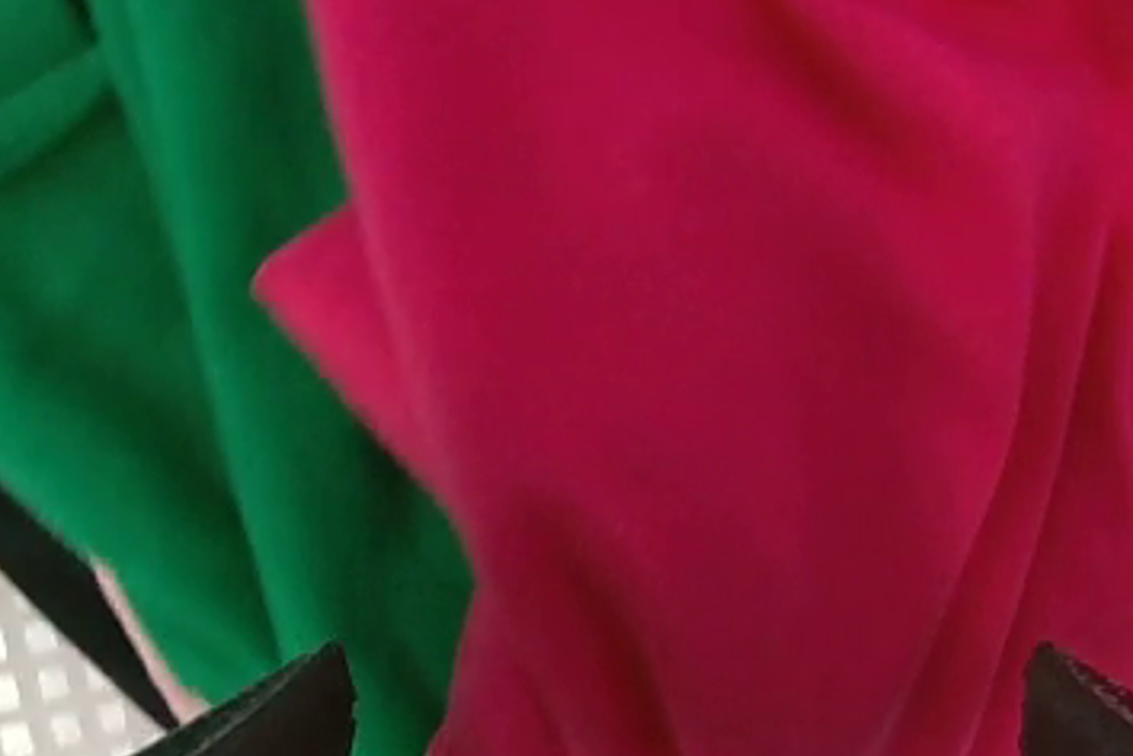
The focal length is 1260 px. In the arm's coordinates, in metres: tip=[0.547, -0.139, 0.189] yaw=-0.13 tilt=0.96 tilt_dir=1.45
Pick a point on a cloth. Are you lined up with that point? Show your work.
Cloth: at (964, 203)
Spot straight below the gripper: (682, 683)
Offset right in the image ≈ 0.032 m
Offset up in the image ≈ 0.054 m
Image right, in the arm's axes = (cos(yaw), sin(yaw)) = (cos(-0.13), sin(-0.13)) = (0.992, -0.130)
Image up, in the arm's axes = (-sin(yaw), cos(yaw)) = (0.130, 0.992)
Move = offset right × image right + offset up × image up = 0.032 × (0.992, -0.130) + 0.054 × (0.130, 0.992) = (0.039, 0.049) m
Goal = tip + move = (0.547, -0.139) + (0.039, 0.049) = (0.586, -0.090) m
Distance to move = √(0.039² + 0.049²) = 0.063 m
Lined up (within 0.02 m)? 0.063 ≥ 0.02, so no
